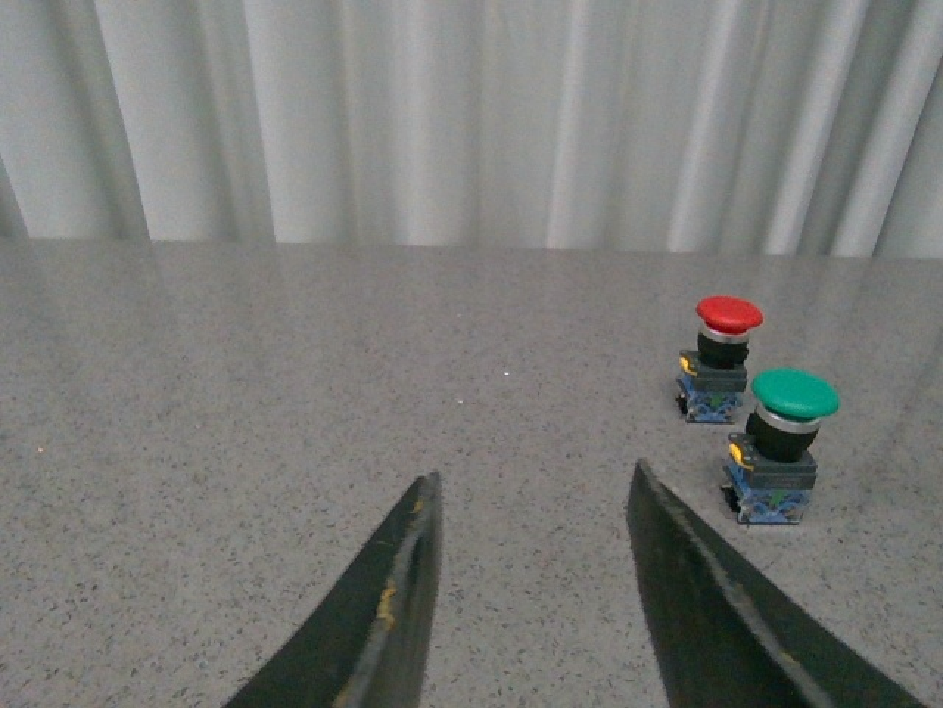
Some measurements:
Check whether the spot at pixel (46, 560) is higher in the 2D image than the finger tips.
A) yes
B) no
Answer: B
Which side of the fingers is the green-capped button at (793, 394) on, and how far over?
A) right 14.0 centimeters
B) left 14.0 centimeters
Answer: A
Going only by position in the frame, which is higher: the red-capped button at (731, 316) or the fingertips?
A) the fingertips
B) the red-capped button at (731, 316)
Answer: B
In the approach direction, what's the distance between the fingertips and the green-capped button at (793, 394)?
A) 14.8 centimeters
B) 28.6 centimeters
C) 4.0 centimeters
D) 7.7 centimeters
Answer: A
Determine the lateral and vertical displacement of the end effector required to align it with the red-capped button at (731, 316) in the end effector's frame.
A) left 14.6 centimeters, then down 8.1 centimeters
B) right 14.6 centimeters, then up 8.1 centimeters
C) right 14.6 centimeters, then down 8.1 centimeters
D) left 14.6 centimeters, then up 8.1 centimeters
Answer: C
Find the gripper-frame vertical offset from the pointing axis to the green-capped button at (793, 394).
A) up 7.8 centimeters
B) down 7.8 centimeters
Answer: B
